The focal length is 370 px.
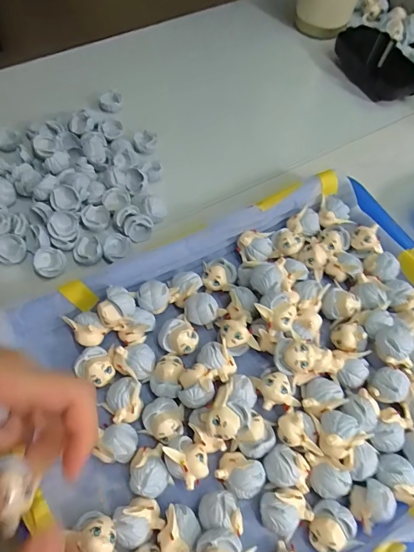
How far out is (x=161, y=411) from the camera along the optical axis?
0.235 metres

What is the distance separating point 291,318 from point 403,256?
12.3 centimetres

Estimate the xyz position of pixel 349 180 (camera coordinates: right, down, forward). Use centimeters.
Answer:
(12.5, -8.4, 33.1)

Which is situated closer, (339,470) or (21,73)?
(339,470)

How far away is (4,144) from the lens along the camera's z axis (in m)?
0.349

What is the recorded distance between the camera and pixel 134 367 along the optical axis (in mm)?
247

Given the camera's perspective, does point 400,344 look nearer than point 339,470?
No

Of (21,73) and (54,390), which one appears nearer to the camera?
(54,390)

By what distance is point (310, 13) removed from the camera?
0.452m

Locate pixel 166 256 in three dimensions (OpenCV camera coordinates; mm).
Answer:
(-31, -15, 282)

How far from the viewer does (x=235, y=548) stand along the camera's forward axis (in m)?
0.194

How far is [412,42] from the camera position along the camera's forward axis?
469mm

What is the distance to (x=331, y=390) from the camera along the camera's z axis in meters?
0.247

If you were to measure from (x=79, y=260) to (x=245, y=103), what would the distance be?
1.418 ft

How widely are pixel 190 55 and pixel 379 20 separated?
0.817 feet

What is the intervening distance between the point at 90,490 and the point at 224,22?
547 millimetres

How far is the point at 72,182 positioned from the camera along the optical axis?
31.9 cm

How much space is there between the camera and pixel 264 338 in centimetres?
26.1

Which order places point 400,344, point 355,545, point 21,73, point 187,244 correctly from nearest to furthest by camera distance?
point 355,545 < point 400,344 < point 187,244 < point 21,73

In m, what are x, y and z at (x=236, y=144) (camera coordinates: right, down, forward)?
(0.051, -0.229, 0.653)

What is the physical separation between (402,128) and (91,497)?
0.461 metres

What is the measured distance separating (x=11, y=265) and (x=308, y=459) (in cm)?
26.6

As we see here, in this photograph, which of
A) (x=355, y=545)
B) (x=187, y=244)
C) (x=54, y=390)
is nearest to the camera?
(x=54, y=390)
